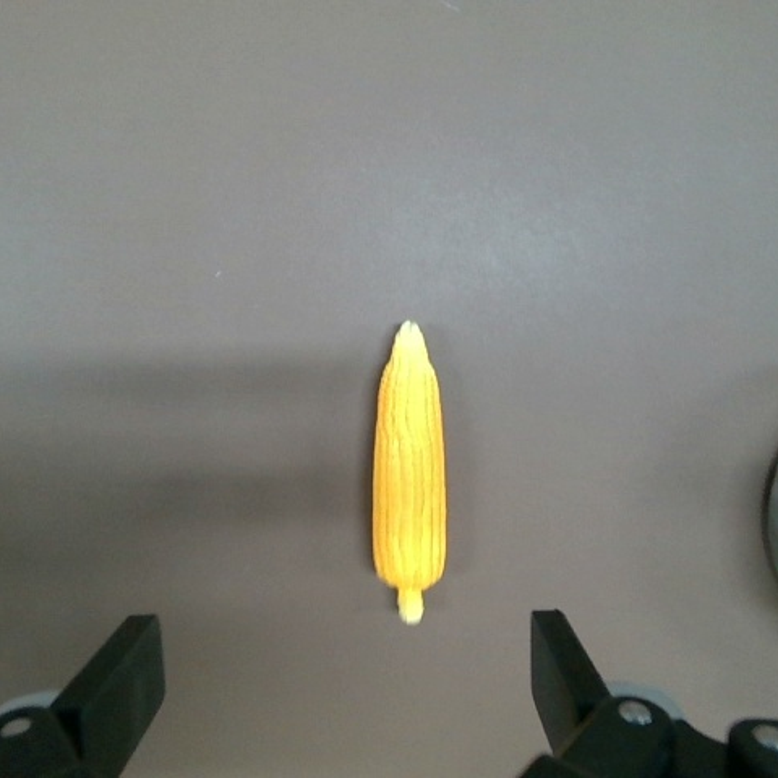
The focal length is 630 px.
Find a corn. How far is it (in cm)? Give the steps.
Pixel: (409, 490)
Edges: (409, 321), (409, 623)
Apparent size = 623 - 321 = 302 px
Actual size ≈ 20.8 cm
Distance from the camera = focal length · actual size / apparent size = 630 · 20.8 / 302 = 43.4 cm
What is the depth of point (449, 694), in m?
0.48
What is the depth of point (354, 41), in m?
0.41
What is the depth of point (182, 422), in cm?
44.1
